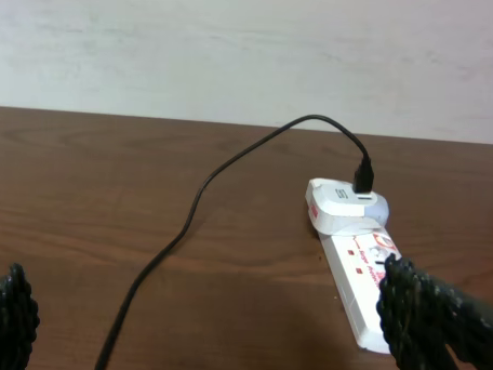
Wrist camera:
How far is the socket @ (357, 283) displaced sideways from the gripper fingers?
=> 12.8 cm to the right
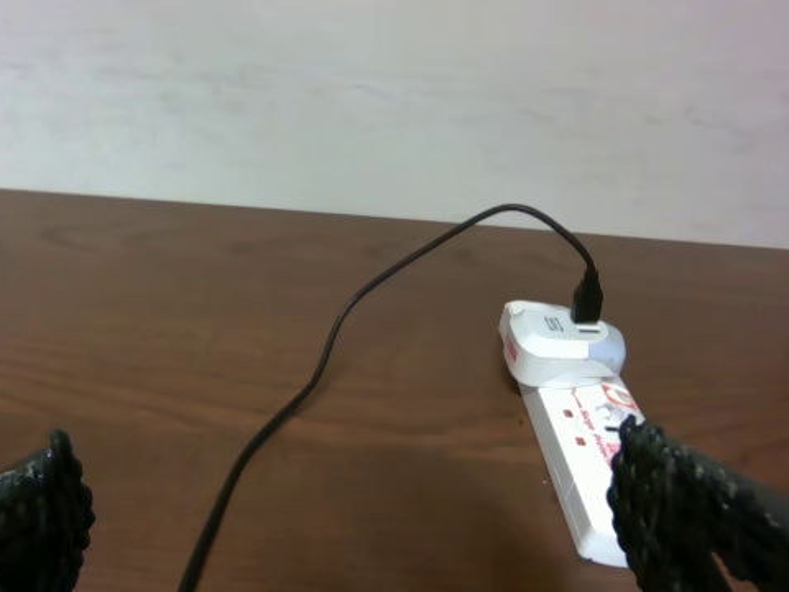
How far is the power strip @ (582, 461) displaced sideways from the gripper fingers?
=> 13.0 cm to the right
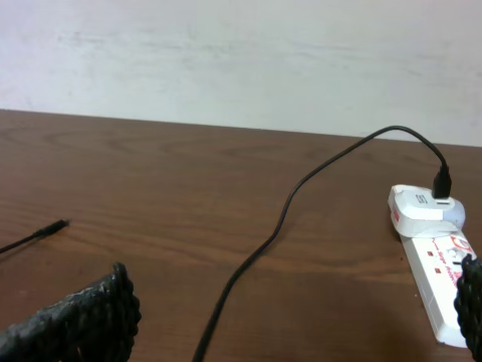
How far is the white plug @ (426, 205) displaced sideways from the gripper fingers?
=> 13.6 cm to the right
